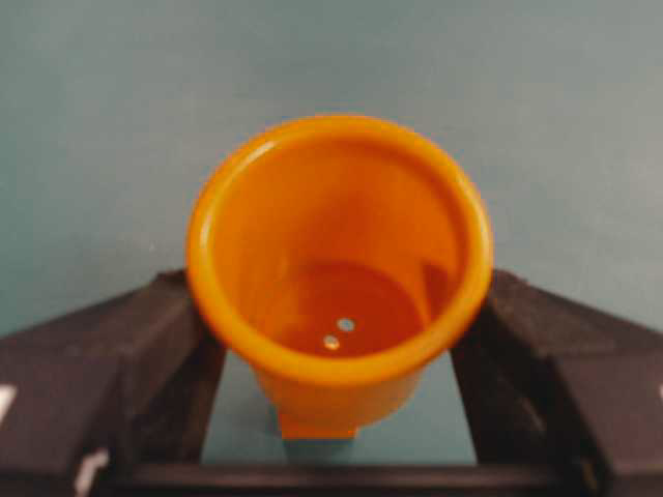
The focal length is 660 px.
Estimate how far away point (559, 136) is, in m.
0.283
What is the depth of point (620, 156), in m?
0.277
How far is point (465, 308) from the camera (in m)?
0.111
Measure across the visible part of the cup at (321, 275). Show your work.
Physical size ~ 5.5 cm
Endpoints: (223, 341), (467, 178)
Apparent size = sqrt((467 - 223)**2 + (341 - 178)**2) = 293 px
